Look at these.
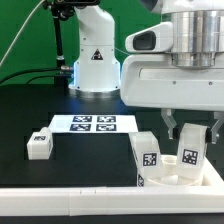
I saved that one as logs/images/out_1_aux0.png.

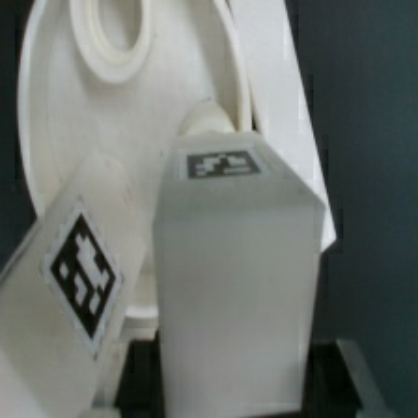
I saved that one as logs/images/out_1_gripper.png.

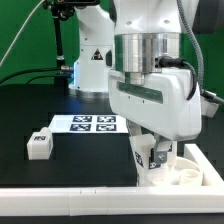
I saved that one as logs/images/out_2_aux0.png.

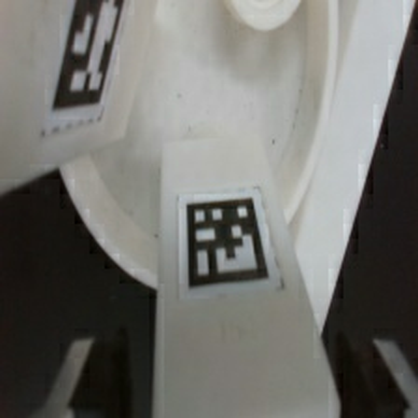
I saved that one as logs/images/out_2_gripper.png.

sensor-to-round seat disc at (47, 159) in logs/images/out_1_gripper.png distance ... 14.3 centimetres
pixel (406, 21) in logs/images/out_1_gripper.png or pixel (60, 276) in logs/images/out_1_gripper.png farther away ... pixel (406, 21) in logs/images/out_1_gripper.png
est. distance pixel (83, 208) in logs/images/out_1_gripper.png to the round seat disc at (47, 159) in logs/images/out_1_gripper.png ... 4.2 centimetres
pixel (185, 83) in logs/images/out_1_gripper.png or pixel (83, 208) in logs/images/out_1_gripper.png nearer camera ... pixel (83, 208) in logs/images/out_1_gripper.png
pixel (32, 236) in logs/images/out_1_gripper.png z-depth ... 9.9 centimetres
